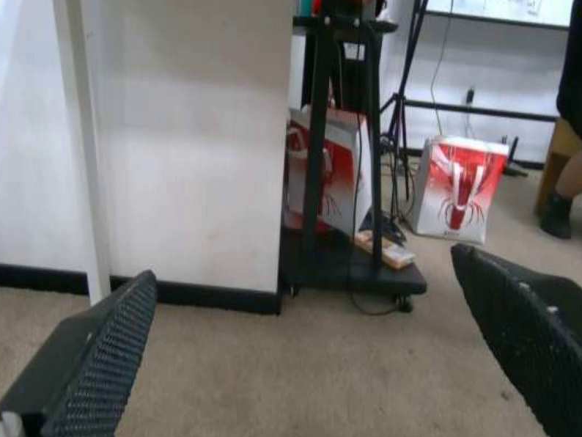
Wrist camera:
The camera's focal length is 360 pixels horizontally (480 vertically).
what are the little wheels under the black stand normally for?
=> rolling it around
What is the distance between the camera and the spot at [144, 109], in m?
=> 0.792 m
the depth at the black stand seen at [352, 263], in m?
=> 1.040 m
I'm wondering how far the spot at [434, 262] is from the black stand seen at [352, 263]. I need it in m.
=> 0.435 m
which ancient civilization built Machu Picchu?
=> the Inca
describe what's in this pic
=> A carpeted room seen between two black gripper fingers, with a white wall panel, a black wheeled stand, red and white lobster-print bags, and part of a person at the right edge.
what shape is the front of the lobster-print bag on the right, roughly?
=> roughly rectangular
